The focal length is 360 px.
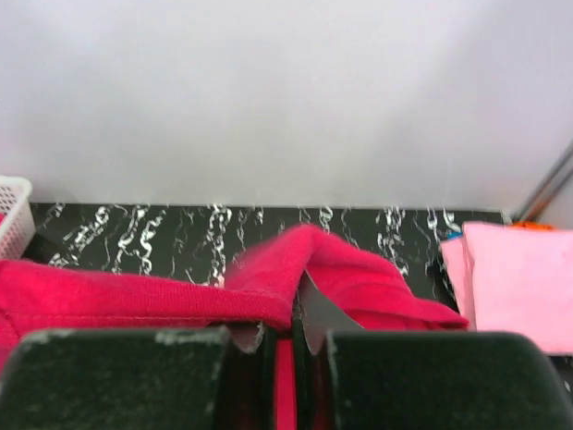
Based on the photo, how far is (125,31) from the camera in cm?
48.1

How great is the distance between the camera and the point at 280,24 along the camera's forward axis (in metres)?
0.477

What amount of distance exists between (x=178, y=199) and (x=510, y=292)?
0.615 metres

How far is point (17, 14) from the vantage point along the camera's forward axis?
0.464 m

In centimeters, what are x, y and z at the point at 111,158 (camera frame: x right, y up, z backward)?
(-31.4, 10.1, -64.9)

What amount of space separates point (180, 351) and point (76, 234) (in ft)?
2.516

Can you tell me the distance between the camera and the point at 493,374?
0.102 ft

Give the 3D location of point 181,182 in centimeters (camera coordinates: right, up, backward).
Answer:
(-20.2, 6.2, -69.8)

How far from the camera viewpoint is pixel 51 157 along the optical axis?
0.646 m

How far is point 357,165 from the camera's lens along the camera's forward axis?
0.668 meters

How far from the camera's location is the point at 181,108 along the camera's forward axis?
0.572 meters

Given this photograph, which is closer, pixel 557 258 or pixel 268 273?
pixel 268 273

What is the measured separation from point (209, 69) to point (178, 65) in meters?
0.043

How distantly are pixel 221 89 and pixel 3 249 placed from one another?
17.09 inches

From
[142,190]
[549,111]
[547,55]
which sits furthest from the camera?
[142,190]

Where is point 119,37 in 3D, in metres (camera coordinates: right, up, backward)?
(-0.225, 0.239, -0.487)

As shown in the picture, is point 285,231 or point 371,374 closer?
point 371,374

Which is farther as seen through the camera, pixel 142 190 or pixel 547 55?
pixel 142 190

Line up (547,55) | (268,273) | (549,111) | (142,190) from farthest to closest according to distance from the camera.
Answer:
(142,190) → (549,111) → (547,55) → (268,273)

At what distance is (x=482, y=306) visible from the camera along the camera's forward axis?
549mm

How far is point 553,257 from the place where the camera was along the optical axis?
589 millimetres

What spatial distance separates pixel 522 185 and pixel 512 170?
0.186 feet

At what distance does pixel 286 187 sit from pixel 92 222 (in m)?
0.389
